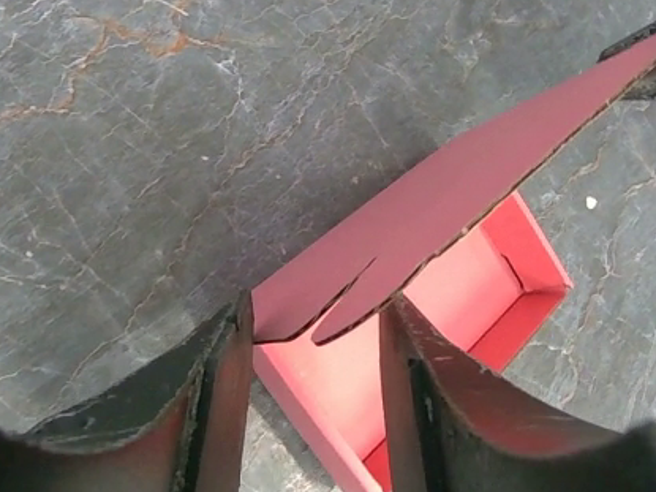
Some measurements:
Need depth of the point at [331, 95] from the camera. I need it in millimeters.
257
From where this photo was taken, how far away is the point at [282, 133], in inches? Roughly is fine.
10
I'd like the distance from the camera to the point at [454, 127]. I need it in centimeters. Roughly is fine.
28
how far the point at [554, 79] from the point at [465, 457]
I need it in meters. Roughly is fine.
0.29
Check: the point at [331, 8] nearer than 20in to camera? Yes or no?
yes
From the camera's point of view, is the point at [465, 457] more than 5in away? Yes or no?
no
